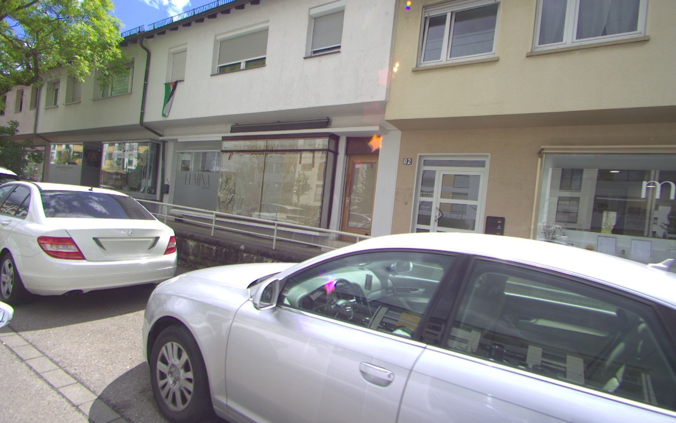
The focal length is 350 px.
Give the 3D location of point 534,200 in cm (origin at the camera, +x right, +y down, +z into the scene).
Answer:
(392, -40, 700)

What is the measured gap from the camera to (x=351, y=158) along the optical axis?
9.57 meters

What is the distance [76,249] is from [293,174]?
633cm

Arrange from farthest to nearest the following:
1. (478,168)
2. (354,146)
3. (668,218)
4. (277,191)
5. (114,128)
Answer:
(114,128) > (668,218) > (277,191) > (354,146) > (478,168)

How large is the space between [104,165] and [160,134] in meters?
6.00

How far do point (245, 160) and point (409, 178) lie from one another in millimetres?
5275

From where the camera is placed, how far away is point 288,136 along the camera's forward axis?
989cm

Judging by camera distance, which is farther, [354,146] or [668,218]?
[668,218]

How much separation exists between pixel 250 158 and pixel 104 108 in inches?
334

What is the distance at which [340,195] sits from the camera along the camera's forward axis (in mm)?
9474

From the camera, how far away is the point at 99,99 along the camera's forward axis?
1515cm

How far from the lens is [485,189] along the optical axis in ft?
25.2

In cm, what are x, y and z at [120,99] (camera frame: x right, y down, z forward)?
(-867, -462, 1378)

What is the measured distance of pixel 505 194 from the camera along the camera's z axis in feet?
24.0

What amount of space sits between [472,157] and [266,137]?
5.79 meters

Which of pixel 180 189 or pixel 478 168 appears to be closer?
pixel 478 168

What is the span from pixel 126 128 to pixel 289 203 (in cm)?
892

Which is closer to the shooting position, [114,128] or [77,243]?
[77,243]

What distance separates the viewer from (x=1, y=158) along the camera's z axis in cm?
1197

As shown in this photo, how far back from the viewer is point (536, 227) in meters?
7.08

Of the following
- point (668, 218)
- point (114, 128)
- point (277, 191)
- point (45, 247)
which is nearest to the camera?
point (45, 247)

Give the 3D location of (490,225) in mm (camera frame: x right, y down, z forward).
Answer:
(3216, 88, 7387)

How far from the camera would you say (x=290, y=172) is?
982cm
